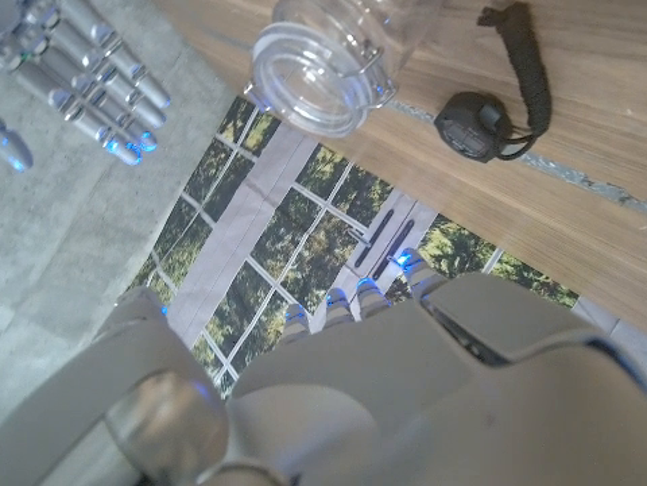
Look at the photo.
Query: How far into the scene is the point at (78, 324), counting from the camera?
Result: 92 centimeters
Query: i need the depth for the point at (130, 274)
Result: 96 centimeters
Query: i need the depth for the point at (286, 159)
Result: 75 centimeters
Query: How do the point at (7, 99) and the point at (31, 254) compare, which is closer to the camera?
Result: the point at (7, 99)
Query: Tell me which of the point at (46, 73) and the point at (38, 141) is more distant from the lens.
Result: the point at (38, 141)
